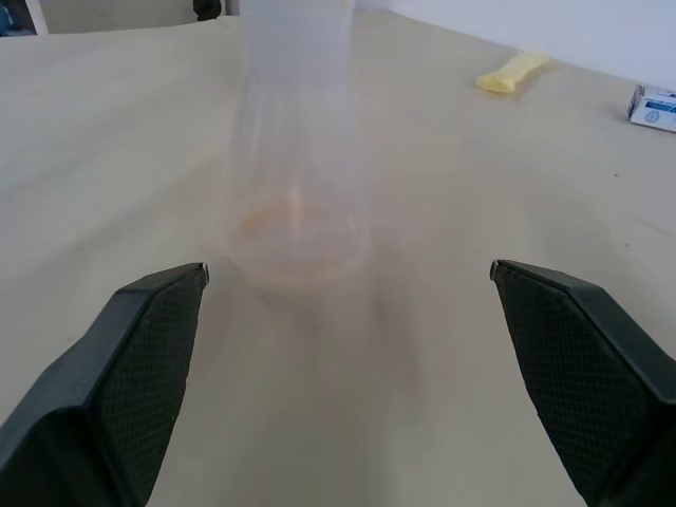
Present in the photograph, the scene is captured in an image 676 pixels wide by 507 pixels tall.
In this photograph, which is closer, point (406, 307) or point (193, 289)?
point (193, 289)

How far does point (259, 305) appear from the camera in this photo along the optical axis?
212mm

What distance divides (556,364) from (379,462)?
9.5cm

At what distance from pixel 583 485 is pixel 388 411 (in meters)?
0.10

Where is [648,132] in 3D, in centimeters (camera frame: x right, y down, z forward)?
(36.3, -13.7, 47.4)

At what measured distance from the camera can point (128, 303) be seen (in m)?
0.07

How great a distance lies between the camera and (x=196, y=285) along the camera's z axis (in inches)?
3.81

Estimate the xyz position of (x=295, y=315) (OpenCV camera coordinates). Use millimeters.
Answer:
(-18, 32, 210)

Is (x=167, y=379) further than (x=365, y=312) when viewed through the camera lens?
No

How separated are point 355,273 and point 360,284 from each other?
1.0cm

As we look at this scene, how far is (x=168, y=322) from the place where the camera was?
0.251ft

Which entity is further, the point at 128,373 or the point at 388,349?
the point at 388,349

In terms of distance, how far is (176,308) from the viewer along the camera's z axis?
0.268 ft

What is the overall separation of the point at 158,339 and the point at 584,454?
2.91 inches

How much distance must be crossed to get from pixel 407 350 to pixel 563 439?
0.12 metres

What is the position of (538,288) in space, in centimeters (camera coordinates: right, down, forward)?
(4.1, 0.7, 8.2)

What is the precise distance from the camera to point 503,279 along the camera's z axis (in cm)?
10.0

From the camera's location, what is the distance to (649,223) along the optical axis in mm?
313

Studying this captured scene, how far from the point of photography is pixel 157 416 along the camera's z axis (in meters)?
0.07

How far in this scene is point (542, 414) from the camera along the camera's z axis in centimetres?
8.0

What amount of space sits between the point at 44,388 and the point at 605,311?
87 millimetres

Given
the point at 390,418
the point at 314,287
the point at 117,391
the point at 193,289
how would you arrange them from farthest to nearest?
the point at 314,287, the point at 390,418, the point at 193,289, the point at 117,391

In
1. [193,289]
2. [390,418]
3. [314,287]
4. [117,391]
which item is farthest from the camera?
[314,287]
